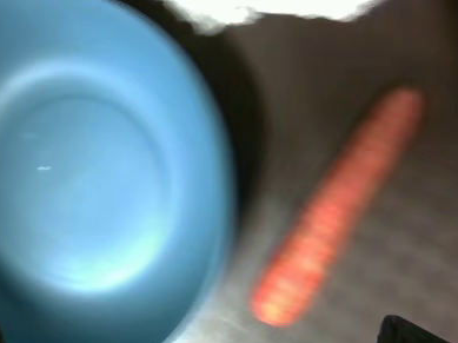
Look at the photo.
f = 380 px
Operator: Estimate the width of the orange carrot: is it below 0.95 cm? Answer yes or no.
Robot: no
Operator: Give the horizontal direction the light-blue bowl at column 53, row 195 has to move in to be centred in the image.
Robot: right
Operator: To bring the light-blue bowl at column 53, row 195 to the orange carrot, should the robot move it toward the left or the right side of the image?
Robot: right
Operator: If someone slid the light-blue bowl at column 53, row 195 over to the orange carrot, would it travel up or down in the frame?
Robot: down
